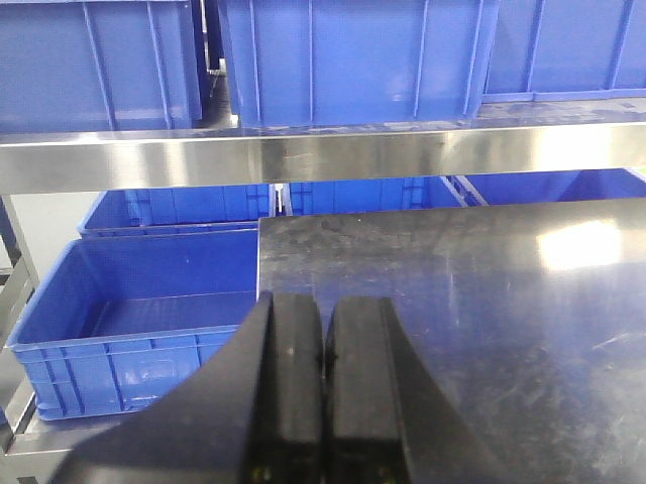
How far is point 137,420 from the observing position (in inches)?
2.67

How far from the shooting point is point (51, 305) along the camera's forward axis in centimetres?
93.7

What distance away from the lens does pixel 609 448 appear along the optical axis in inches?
13.03

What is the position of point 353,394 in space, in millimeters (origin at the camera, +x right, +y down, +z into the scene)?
(7, 29, 82)

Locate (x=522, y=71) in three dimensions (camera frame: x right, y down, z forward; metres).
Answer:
(0.306, -0.216, 0.728)

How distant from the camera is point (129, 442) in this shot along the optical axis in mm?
62

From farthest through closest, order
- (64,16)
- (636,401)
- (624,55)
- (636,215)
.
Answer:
(624,55), (636,215), (64,16), (636,401)

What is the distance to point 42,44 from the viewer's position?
55.2 centimetres

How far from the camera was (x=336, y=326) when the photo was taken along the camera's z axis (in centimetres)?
10.3

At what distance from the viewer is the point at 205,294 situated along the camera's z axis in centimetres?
117.8

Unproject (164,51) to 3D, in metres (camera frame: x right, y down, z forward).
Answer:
(-0.167, -0.192, 0.572)

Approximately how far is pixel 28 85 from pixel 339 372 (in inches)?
23.96

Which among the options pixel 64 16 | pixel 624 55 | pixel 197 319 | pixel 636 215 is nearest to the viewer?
pixel 64 16

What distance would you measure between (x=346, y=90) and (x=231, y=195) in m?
0.852

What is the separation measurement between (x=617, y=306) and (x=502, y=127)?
23.7 centimetres

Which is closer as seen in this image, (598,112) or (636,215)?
(636,215)

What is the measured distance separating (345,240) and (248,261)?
612 mm

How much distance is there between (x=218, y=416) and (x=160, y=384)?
2.782 feet

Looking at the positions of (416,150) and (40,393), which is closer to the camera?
(416,150)

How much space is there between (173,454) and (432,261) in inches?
19.30

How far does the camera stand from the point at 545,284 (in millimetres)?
489

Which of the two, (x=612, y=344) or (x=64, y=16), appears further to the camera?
(x=64, y=16)

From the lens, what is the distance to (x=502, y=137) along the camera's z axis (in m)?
0.594
